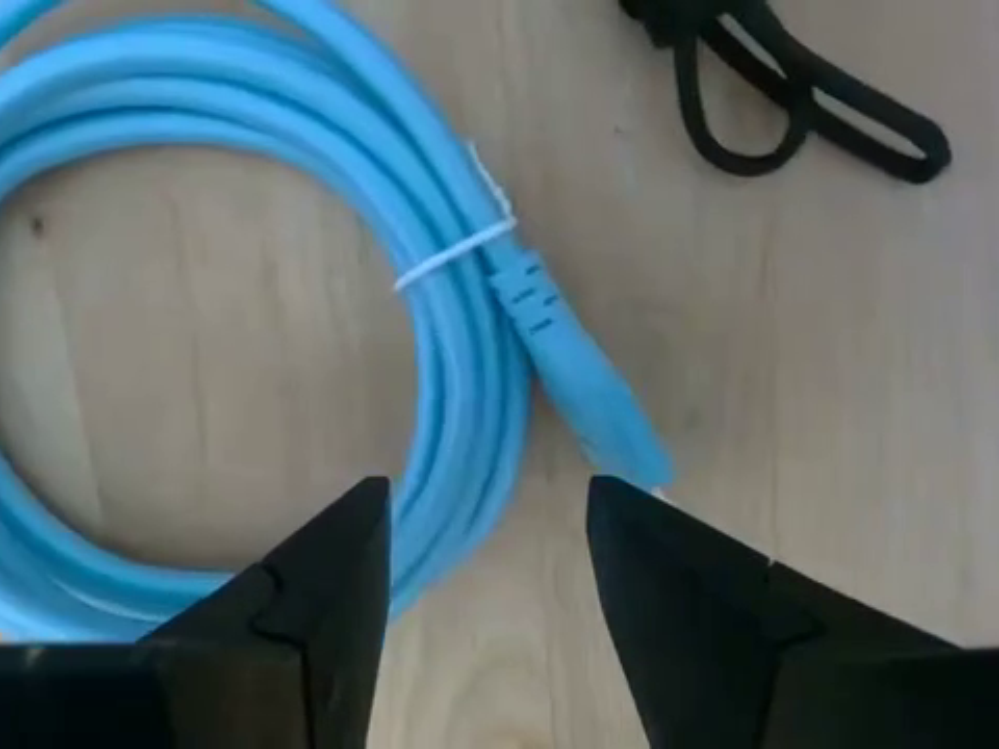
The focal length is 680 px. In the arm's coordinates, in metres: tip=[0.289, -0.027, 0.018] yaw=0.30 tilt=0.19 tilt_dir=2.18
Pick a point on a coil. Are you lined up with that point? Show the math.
Coil: pixel (169, 84)
Going straight down, the gripper lands at: (484, 471)
Gap right in the picture ~ -0.054 m
Gap up in the picture ~ 0.068 m
Picture right, in the arm's axes = (cos(yaw), sin(yaw)) = (cos(0.30), sin(0.30)) = (0.955, 0.296)
Picture up, in the arm's axes = (-sin(yaw), cos(yaw)) = (-0.296, 0.955)
Move = gap right * picture right + gap up * picture up = -0.054 * (0.955, 0.296) + 0.068 * (-0.296, 0.955) = (-0.072, 0.049) m
Goal = tip + move = (0.289, -0.027) + (-0.072, 0.049) = (0.217, 0.022) m
Distance to move = sqrt((-0.072)**2 + 0.049**2) = 0.087 m
Lined up (within 0.02 m)? 0.087 >= 0.02, so no
